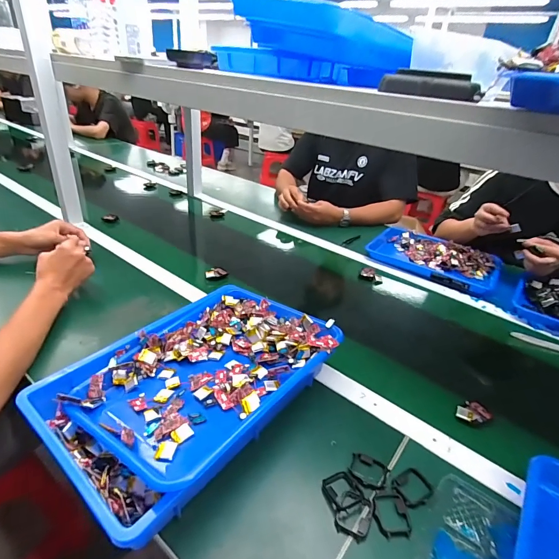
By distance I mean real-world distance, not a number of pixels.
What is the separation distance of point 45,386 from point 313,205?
31.87 inches

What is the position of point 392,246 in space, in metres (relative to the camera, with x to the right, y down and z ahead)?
(0.310, -0.092, 0.977)

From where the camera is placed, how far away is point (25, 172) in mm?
1389

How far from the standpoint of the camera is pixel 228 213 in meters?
1.123

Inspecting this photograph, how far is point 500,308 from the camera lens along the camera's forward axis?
0.736 metres

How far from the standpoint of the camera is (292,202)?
3.504ft

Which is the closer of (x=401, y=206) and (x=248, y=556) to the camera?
(x=248, y=556)

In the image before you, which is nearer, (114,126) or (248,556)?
(248,556)

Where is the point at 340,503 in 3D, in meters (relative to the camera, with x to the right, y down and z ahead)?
(0.069, 0.256, 0.407)

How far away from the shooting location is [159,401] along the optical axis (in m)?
0.446

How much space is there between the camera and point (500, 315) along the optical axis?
73.7 centimetres

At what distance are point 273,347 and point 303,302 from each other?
0.900 meters

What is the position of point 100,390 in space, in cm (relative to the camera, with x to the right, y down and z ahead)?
(-23.9, 14.7, 47.5)

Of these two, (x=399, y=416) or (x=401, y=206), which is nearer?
(x=399, y=416)

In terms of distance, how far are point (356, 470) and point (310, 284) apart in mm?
984

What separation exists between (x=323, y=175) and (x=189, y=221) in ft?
1.657

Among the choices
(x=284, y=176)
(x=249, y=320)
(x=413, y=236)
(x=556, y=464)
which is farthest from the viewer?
(x=284, y=176)

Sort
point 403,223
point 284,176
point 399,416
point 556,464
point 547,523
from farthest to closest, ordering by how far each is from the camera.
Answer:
point 403,223 → point 284,176 → point 399,416 → point 556,464 → point 547,523

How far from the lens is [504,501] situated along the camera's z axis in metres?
0.415

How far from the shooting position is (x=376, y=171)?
1127 millimetres

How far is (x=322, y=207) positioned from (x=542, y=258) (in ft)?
1.807

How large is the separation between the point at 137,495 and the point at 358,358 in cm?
36.5

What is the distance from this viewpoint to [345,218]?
1059mm
